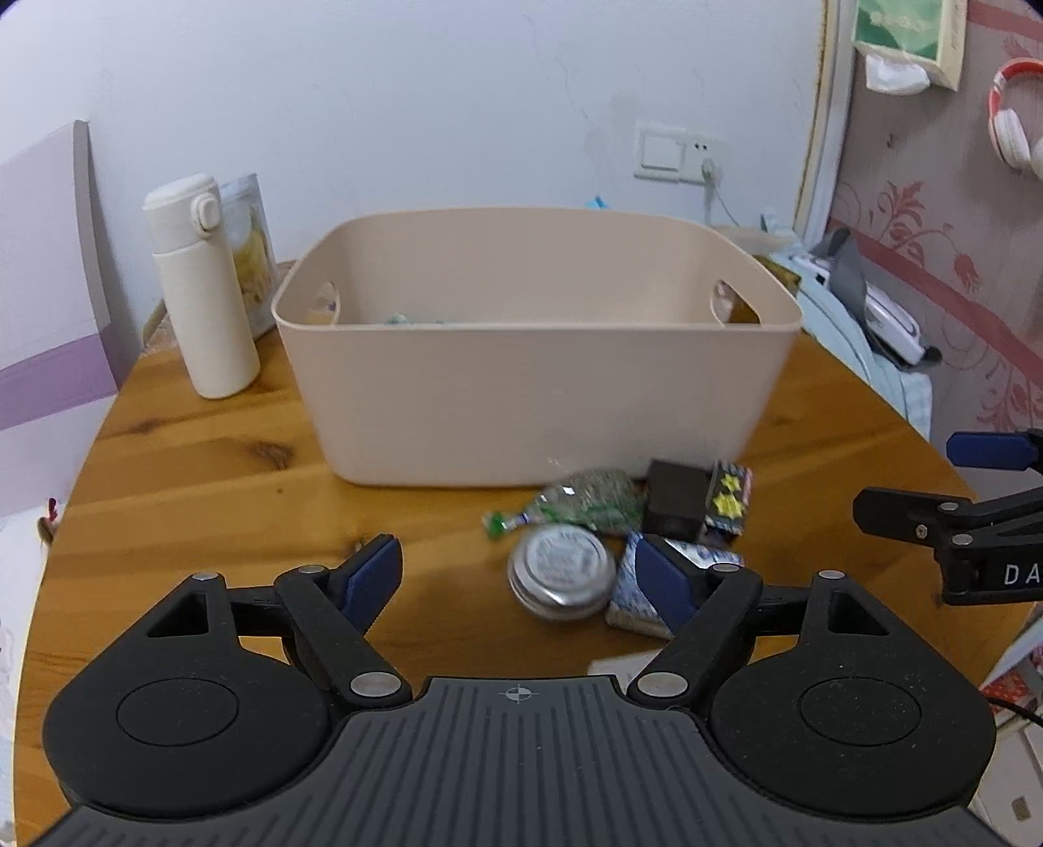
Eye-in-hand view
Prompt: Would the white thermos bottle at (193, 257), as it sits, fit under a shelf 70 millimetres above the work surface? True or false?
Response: false

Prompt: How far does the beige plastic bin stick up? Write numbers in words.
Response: one hundred eighteen millimetres

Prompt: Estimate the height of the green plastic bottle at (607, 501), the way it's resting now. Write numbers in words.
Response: thirty-six millimetres

